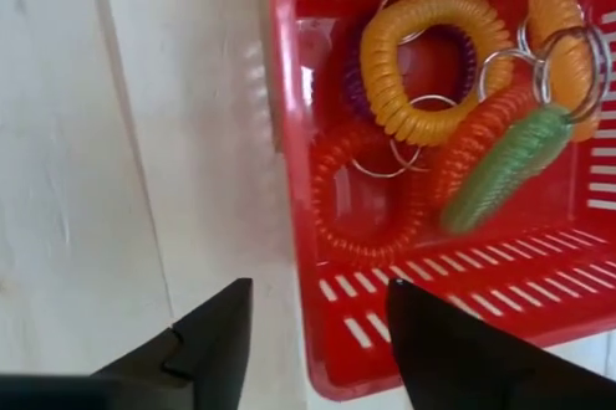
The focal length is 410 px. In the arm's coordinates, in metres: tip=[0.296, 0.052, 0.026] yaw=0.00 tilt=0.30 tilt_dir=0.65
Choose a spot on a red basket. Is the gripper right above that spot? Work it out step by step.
Red basket: pixel (564, 272)
Where the gripper would land: (285, 260)
Offset right in the picture ≈ 0.089 m
Offset up in the picture ≈ -0.002 m
Picture right, in the arm's axes = (cos(yaw), sin(yaw)) = (cos(0.00), sin(0.00)) = (1.000, 0.000)
Picture up, in the arm's axes = (-sin(yaw), cos(yaw)) = (0.000, 1.000)
Move = offset right × picture right + offset up × picture up = 0.089 × (1.000, 0.000) + (-0.002) × (0.000, 1.000) = (0.089, -0.002) m
Target = tip + move = (0.296, 0.052) + (0.089, -0.002) = (0.385, 0.050) m
Distance to move = √(0.089² + (-0.002)²) = 0.089 m
Lined up (within 0.02 m)? 0.089 ≥ 0.02, so no
